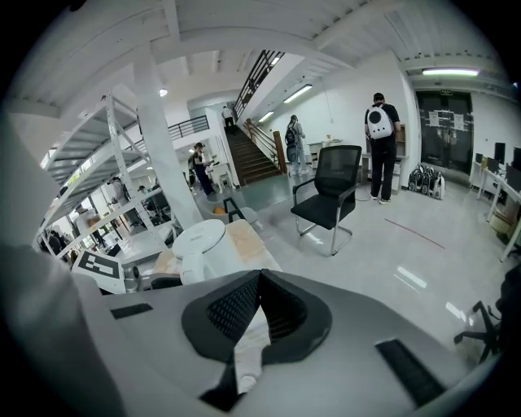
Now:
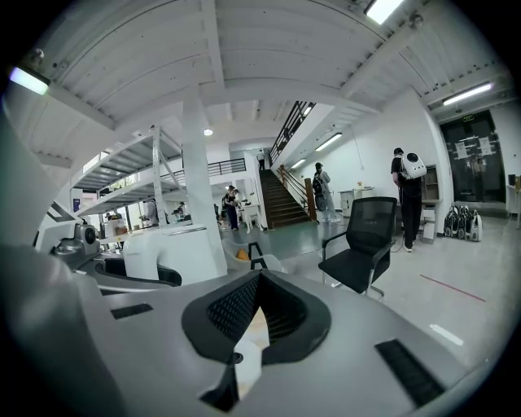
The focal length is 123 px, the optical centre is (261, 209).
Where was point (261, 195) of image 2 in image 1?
[229, 153]
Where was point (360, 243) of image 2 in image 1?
[327, 188]
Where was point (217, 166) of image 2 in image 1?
[177, 128]
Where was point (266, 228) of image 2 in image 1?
[238, 186]
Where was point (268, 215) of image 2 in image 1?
[238, 172]
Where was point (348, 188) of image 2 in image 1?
[317, 140]
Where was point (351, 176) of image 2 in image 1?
[320, 129]
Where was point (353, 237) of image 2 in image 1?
[321, 183]
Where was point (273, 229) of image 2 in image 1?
[245, 185]
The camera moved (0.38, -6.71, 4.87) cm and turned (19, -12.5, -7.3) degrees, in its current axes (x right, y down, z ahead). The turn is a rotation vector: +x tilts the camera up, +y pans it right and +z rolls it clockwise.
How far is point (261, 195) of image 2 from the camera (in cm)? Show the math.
In image 1: (229, 153)
Lens distortion: small
Corrected for the turn = (229, 153) rotated by (-19, 12.5, 7.3) degrees = (262, 197)
Disparity in y = 197 - 195 = 2 px, too small to triangulate
Depth ≈ 319.6 cm
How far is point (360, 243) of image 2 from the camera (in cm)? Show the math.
In image 1: (327, 188)
Lens distortion: too large to triangulate
Depth ≈ 94.9 cm
